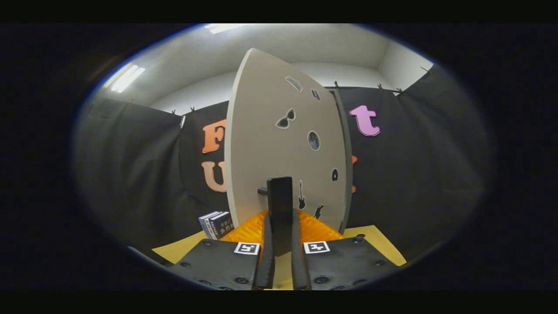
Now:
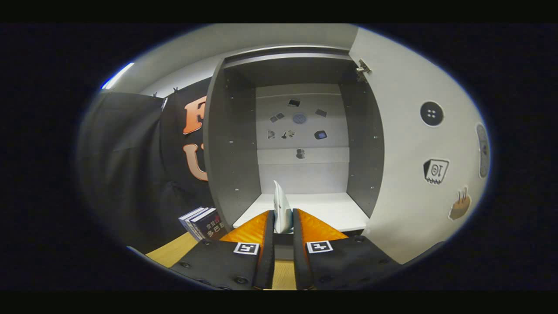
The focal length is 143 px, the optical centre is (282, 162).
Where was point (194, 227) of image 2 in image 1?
[211, 225]
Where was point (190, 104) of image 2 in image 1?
[207, 127]
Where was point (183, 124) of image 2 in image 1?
[201, 143]
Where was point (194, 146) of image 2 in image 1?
[212, 163]
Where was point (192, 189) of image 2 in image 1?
[205, 198]
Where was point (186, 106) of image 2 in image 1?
[204, 128]
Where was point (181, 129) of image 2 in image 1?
[200, 148]
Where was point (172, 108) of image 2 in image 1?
[190, 127]
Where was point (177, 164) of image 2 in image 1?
[194, 177]
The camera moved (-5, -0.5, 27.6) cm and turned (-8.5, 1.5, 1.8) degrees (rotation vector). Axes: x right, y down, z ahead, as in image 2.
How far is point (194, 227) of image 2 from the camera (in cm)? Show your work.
In image 1: (211, 225)
Lens distortion: too large to triangulate
Estimated depth ≈ 49.4 cm
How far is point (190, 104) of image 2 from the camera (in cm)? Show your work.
In image 1: (207, 127)
Lens distortion: too large to triangulate
Estimated depth ≈ 85.6 cm
